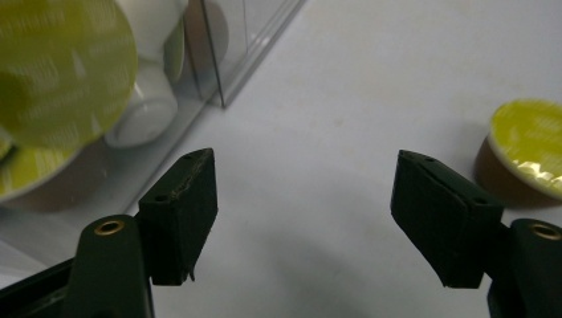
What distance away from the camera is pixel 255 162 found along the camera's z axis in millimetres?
156

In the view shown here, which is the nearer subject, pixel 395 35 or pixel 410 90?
pixel 410 90

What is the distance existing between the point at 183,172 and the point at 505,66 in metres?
0.24

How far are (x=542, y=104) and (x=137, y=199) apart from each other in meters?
0.19

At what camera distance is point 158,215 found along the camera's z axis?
0.07 m

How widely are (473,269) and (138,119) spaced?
5.01 inches

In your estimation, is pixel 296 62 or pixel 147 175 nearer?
pixel 147 175

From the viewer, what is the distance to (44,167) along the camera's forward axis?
94mm

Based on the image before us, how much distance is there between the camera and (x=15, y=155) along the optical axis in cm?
9.3

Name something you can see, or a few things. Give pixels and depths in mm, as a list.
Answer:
- box wall (232, 45): 169 mm

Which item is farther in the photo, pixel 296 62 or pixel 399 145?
pixel 296 62

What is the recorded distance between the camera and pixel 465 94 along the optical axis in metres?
0.19

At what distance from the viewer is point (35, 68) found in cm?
7.7

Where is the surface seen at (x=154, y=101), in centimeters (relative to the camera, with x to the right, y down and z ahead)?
(-5.6, -2.5, 12.7)

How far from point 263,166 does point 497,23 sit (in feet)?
0.78

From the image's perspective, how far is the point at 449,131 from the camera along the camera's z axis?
0.17 metres

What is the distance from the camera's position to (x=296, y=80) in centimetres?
19.3

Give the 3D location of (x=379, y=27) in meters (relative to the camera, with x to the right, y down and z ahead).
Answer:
(0.080, -0.106, 0.230)
